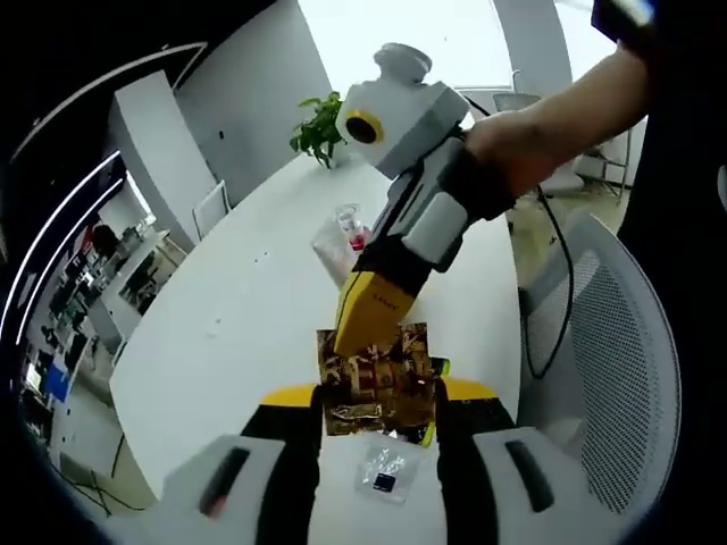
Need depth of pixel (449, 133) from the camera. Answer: 117 mm
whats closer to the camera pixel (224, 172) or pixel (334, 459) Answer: pixel (334, 459)
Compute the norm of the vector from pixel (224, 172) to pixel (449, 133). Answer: 3793 mm
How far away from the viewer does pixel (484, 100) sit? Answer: 1579 mm
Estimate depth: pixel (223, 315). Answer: 492 mm
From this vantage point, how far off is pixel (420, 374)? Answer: 117 mm
